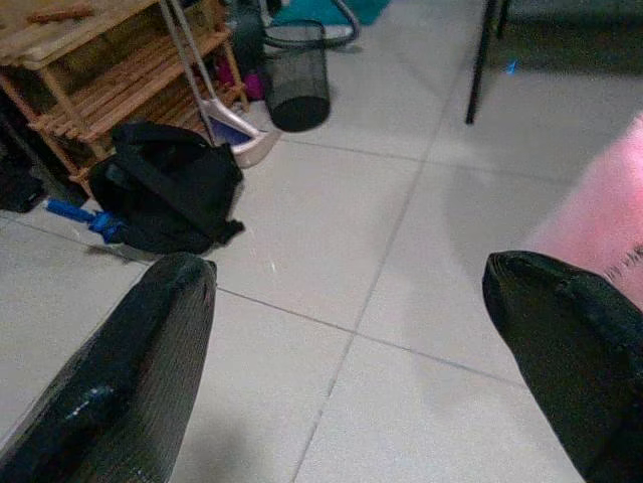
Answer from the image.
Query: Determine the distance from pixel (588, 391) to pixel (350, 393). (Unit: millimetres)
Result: 728 millimetres.
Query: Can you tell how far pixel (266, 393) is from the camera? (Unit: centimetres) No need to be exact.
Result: 77 centimetres.
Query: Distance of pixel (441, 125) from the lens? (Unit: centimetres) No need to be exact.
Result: 122 centimetres.
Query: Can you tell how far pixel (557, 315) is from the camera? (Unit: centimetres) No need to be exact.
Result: 7 centimetres.
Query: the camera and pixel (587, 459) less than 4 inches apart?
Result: Yes.
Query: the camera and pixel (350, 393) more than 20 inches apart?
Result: Yes.
